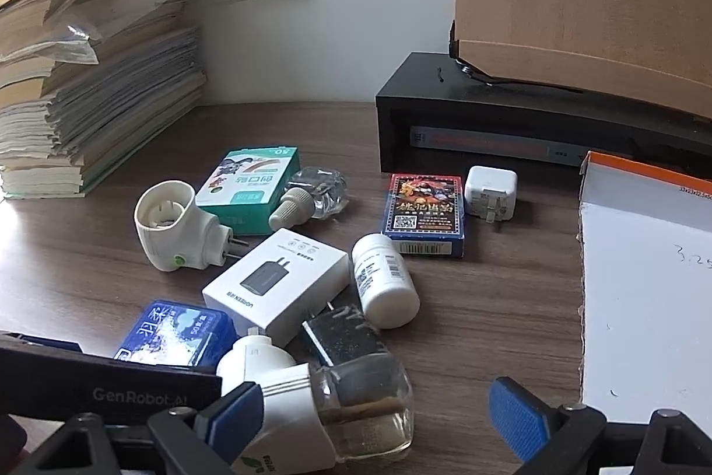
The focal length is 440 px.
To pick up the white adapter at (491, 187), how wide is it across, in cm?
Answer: roughly 4.1 cm
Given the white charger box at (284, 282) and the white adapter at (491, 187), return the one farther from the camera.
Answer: The white adapter is the more distant one.
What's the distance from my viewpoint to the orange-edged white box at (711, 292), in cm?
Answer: 25.9 cm or so.
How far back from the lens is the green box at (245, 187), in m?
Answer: Somewhere near 0.336 m.
